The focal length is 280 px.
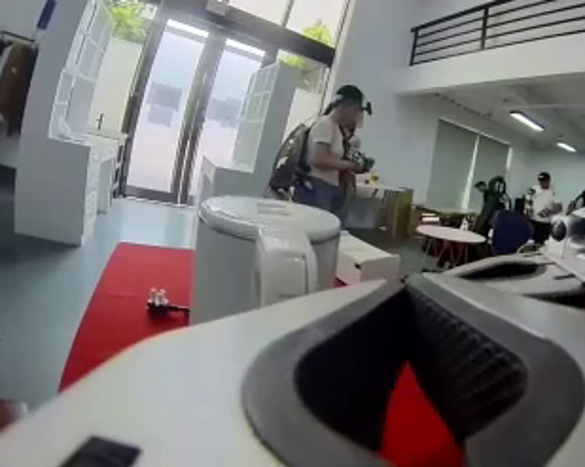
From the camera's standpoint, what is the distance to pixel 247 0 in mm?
3228

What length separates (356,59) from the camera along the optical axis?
147.26 inches

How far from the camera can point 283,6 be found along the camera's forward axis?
337.2cm

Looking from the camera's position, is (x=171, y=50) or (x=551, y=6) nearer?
(x=551, y=6)

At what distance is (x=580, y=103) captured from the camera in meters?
2.447

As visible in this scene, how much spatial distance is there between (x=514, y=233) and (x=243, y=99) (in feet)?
12.184

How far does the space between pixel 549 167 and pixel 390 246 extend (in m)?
5.235

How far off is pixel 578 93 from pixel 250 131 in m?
4.421

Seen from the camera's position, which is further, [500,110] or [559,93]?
[500,110]

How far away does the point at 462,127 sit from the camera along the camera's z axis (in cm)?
501.5

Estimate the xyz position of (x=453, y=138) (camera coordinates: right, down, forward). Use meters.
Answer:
(3.334, -1.884, 5.077)

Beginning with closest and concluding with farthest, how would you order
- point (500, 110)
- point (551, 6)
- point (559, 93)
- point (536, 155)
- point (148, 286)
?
point (148, 286) → point (551, 6) → point (559, 93) → point (500, 110) → point (536, 155)

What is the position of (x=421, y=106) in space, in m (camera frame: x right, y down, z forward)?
(2.272, -2.249, 4.409)

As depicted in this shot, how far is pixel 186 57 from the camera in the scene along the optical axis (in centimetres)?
336.2

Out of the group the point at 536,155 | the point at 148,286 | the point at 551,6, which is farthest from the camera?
the point at 536,155

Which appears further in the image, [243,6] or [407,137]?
[407,137]

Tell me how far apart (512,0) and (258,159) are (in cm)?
386.8

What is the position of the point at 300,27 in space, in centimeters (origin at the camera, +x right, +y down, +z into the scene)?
(-6.6, -298.2, 353.7)

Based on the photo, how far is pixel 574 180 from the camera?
449.7 cm

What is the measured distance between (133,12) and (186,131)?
171.2 centimetres

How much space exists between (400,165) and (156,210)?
3806 mm

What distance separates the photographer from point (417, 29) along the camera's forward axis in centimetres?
369.6

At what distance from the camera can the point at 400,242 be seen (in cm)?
400.7
